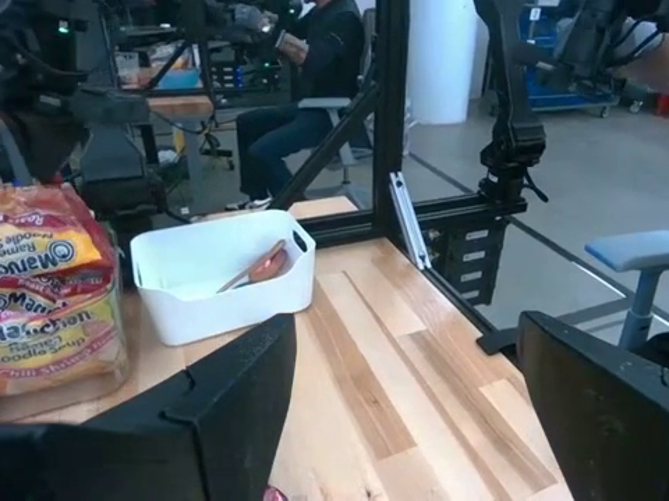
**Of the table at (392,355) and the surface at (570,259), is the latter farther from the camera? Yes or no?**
Yes.

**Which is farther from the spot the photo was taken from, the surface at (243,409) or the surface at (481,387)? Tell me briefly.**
It would be the surface at (481,387).

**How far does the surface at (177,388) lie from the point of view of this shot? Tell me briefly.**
It's 69 mm away.

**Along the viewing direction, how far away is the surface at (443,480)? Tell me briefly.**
About 360 mm.

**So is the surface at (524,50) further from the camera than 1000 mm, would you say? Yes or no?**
No.

